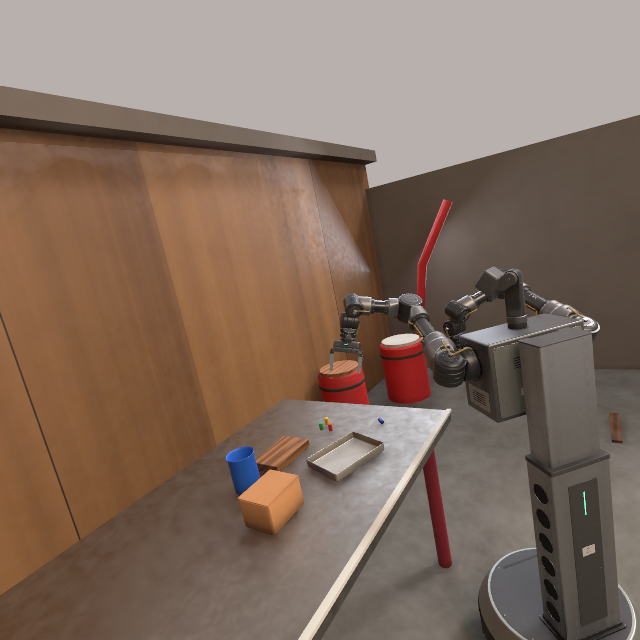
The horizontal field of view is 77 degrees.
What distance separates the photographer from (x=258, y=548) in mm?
1301

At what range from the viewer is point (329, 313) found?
392.6cm

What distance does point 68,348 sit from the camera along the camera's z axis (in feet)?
6.50

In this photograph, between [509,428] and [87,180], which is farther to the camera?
[509,428]

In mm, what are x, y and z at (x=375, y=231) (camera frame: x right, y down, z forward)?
(655, -1044, 4770)

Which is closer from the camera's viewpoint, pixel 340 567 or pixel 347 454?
pixel 340 567

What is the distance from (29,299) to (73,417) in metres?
0.60

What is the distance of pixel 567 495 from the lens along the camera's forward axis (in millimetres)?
1243

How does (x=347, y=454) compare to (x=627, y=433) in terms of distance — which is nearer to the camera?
(x=347, y=454)

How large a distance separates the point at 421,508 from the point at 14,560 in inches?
82.52

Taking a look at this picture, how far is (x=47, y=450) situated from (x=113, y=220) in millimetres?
1203

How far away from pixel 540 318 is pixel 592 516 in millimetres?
648

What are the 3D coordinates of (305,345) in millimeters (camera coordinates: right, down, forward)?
(-128, 226, 3576)

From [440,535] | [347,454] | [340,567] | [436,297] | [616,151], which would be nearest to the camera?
[340,567]

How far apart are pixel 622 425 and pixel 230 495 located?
287.3 cm

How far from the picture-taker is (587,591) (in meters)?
1.31

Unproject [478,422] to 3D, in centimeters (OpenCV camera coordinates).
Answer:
(132.5, 85.7, 338.0)

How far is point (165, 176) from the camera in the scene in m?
2.49

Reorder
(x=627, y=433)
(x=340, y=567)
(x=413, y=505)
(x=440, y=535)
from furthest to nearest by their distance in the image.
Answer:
(x=627, y=433) → (x=413, y=505) → (x=440, y=535) → (x=340, y=567)

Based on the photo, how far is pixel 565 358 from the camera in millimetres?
1187

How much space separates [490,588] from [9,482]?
2.06 meters

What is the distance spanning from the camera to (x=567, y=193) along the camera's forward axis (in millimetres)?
3675

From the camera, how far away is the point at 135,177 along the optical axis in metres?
2.33
